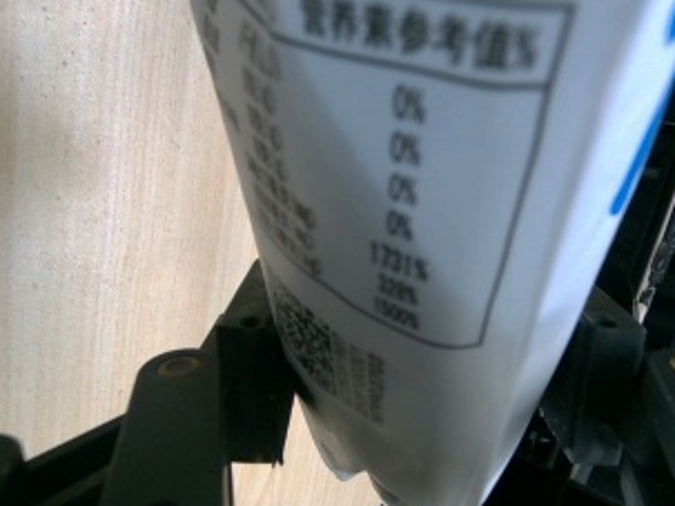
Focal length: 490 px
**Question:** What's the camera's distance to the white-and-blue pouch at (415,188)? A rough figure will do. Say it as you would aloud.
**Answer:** Two inches.

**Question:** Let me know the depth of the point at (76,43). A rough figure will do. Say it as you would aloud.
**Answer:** Six inches.

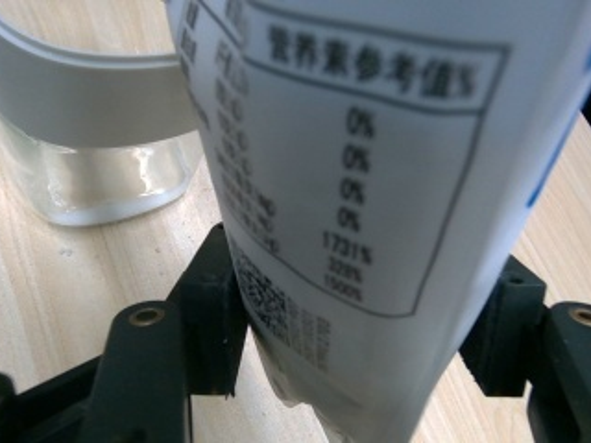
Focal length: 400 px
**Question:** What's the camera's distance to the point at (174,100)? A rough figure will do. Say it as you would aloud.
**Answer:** Four inches.

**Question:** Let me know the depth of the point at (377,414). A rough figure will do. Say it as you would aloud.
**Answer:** Three inches.

